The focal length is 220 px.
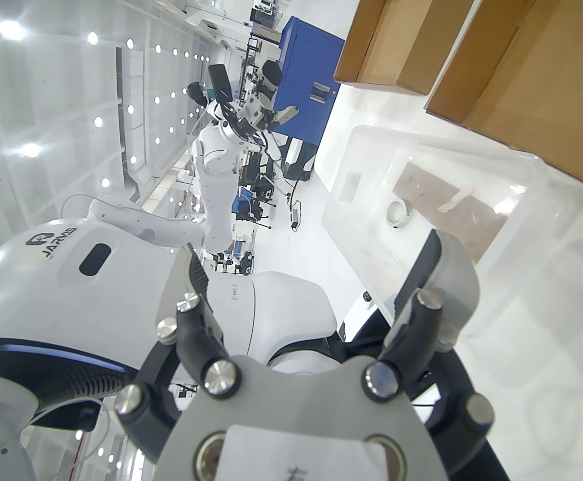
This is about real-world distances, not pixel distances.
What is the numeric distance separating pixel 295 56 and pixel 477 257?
143.1 centimetres

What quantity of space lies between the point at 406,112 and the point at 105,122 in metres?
5.285

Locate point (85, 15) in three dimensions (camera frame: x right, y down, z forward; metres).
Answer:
(-3.185, -3.127, 2.705)

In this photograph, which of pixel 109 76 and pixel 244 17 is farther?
pixel 244 17

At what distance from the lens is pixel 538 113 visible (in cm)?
21.3

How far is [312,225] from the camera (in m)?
2.531

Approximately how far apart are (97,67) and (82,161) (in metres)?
1.544

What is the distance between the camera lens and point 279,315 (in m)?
0.435

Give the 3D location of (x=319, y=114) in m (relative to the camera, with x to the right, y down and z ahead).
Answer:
(0.134, -0.753, 1.433)

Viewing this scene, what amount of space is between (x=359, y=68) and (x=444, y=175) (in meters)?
0.447

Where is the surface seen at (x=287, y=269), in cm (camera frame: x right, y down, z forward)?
(-15.0, 54.1, 291.7)

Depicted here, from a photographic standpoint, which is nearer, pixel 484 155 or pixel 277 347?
pixel 484 155

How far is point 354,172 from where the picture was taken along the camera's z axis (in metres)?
0.416

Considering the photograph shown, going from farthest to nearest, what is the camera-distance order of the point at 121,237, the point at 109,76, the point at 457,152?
the point at 109,76
the point at 121,237
the point at 457,152

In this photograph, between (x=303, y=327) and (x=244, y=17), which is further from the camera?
(x=244, y=17)

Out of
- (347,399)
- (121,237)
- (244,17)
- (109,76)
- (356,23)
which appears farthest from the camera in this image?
(244,17)

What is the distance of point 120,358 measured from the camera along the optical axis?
281 millimetres

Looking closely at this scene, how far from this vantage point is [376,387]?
0.178 feet

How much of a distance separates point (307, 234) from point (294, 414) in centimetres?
254.0

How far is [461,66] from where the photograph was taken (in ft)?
0.818

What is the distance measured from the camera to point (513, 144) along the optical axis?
23.4 cm

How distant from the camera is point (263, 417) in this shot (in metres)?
0.052

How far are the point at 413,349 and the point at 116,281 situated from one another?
15.84 inches
